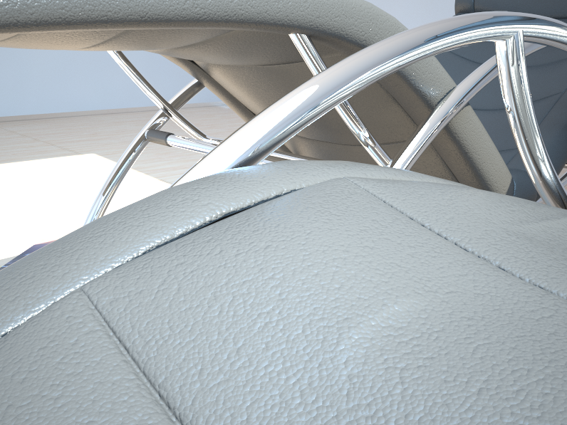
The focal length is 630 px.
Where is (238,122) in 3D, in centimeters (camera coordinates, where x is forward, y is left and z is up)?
(513, 36, 72)

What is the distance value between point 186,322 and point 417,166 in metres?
1.05

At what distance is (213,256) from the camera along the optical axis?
0.33 metres

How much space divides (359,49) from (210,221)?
0.62m

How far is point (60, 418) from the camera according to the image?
0.25 m

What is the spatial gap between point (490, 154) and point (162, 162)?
252 cm

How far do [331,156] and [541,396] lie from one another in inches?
48.7

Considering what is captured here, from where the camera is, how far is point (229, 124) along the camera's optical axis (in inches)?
199

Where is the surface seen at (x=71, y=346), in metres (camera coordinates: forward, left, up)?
(0.29, 0.10, -0.06)

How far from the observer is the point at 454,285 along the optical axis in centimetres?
31

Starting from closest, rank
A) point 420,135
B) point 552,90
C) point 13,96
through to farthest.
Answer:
point 420,135, point 552,90, point 13,96

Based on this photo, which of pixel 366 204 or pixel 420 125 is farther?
pixel 420 125

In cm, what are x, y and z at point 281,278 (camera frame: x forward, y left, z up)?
(30, 0, -3)

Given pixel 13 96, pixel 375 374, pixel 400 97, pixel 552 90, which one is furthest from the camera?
pixel 13 96

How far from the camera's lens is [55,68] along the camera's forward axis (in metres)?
5.40

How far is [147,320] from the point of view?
30 centimetres

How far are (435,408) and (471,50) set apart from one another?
184cm

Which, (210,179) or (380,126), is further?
(380,126)

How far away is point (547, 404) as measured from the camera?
22cm

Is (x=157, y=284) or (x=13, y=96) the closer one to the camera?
(x=157, y=284)

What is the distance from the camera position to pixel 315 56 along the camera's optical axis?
0.89m

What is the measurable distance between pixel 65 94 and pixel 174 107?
14.2 feet

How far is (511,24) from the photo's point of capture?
703mm
